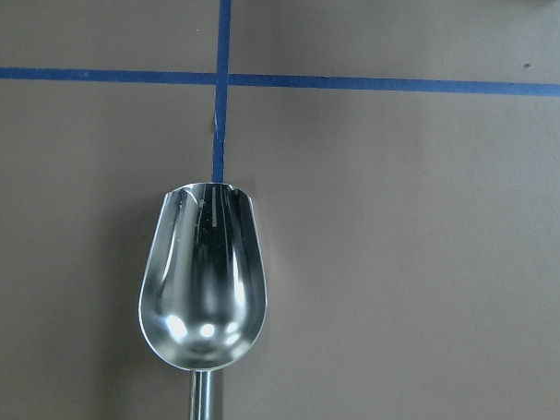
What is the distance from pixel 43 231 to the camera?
370 mm

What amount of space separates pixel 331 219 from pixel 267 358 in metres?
0.13

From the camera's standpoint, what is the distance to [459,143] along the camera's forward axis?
0.37 m

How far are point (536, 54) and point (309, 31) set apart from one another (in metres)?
0.20

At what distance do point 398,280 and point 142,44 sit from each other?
11.85 inches

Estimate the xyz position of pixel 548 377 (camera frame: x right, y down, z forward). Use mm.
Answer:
(230, 143, 364)

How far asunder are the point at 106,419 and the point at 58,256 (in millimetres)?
147

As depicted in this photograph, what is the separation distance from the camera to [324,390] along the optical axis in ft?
1.20

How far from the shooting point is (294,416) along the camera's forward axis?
1.200 ft

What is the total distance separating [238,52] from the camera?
1.216 feet

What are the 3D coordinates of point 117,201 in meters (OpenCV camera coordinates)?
(-0.141, -0.007, 0.370)

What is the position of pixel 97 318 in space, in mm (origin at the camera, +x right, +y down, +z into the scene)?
(-158, 94, 369)

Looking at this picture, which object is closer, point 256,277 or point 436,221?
point 256,277

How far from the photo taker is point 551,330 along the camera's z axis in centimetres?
36.5

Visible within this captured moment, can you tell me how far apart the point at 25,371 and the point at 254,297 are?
215 mm

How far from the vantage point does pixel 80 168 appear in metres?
0.37

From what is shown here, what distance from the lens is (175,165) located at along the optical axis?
370 mm

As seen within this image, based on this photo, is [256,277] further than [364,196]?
No

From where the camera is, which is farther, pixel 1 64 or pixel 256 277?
pixel 1 64

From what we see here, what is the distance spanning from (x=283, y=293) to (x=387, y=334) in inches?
3.76

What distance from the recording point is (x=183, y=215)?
0.35 meters
